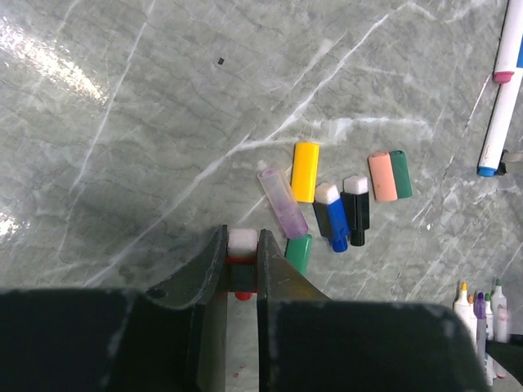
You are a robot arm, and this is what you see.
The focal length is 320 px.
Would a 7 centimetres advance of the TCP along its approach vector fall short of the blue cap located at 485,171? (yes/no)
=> yes
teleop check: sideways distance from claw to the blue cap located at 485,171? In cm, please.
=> right: 19 centimetres
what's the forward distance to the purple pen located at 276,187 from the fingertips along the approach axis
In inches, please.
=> 1 inch
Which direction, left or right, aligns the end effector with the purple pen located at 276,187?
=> right
